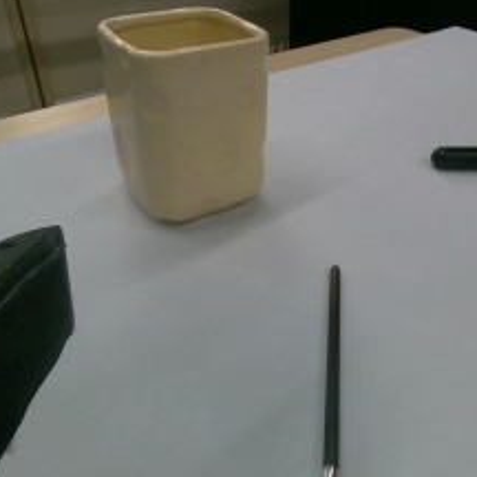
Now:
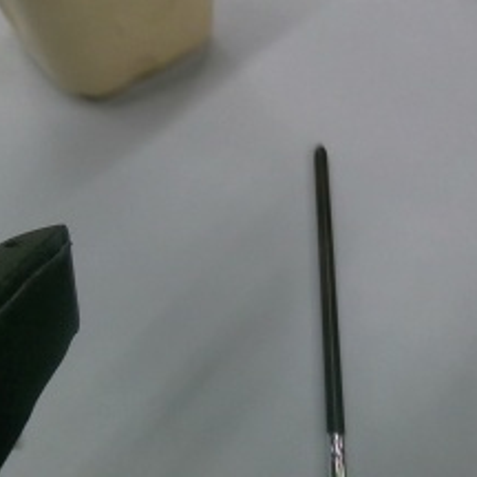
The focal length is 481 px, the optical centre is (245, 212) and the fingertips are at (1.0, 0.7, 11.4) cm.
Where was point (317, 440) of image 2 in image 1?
[314, 470]
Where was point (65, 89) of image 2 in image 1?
[151, 215]
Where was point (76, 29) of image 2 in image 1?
[169, 167]
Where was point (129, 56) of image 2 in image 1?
[200, 195]
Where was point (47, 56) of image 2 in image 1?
[145, 187]
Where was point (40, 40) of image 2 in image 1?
[144, 176]
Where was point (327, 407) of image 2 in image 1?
[325, 446]
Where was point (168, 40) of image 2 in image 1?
[229, 190]
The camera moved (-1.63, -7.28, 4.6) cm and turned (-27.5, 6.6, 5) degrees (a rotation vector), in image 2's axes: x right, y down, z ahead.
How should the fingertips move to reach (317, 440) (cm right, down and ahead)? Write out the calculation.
Match in image 1: (314, 470)
Lens distortion: small
Corrected for the turn = (314, 470) rotated by (27.5, -6.6, -5) degrees = (262, 213)
Parallax in y = 213 - 440 = -227 px
Pixels from centre = 213 - 212 = 1 px
Depth = (focal length × move down - pixels from centre × move ahead) / parallax = (481 × (-7.28) - 1 × 4.6) / (-227) = (-3501.68 - 4.6) / (-227) = -3506.28 / (-227) = 15.4 cm
Right of the camera = (x - centre x) × depth / focal length = (317 - 245) × 15.4 / 481 = 2.3 cm
Down from the camera = (y - centre y) × depth / focal length = (440 - 212) × 15.4 / 481 = 7.3 cm
Offset = (right, down, depth) - fingertips = (2.3, 7.3, 15.4) - (1.0, 0.7, 11.4) = (1.3, 6.6, 4.0) cm
Between the fingers? no
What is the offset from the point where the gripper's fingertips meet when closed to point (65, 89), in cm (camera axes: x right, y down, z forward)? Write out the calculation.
Match in image 1: (151, 215)
Lens distortion: small
Corrected for the turn = (151, 215) rotated by (27.5, -6.6, -5) degrees = (65, -26)
Parallax in y = -26 - 89 = -115 px
Pixels from centre = -26 - 212 = -238 px
Depth = (focal length × move down - pixels from centre × move ahead) / parallax = (481 × (-7.28) - (-238) × 4.6) / (-115) = (-3501.68 - (-1094.8)) / (-115) = -2406.88 / (-115) = 20.9 cm
Right of the camera = (x - centre x) × depth / focal length = (65 - 245) × 20.9 / 481 = -7.8 cm
Down from the camera = (y - centre y) × depth / focal length = (89 - 212) × 20.9 / 481 = -5.3 cm
Offset = (right, down, depth) - fingertips = (-7.8, -5.3, 20.9) - (1.0, 0.7, 11.4) = (-8.8, -6.0, 9.5) cm
Between the fingers? no
